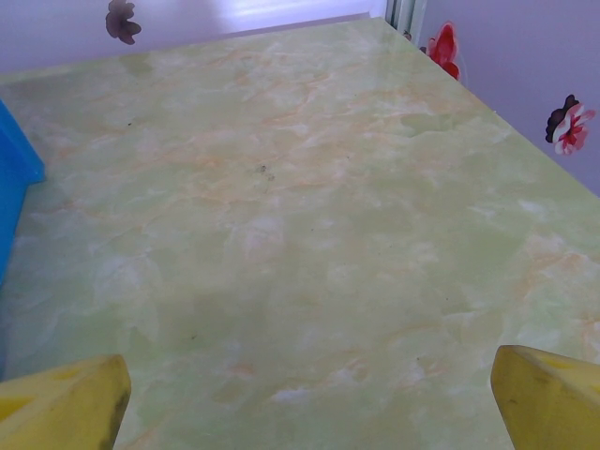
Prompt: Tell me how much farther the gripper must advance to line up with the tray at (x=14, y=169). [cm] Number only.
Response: 15.1

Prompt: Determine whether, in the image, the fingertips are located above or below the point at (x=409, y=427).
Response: above

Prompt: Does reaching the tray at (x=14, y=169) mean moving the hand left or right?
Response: left

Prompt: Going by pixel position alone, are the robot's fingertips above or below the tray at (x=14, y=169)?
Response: below

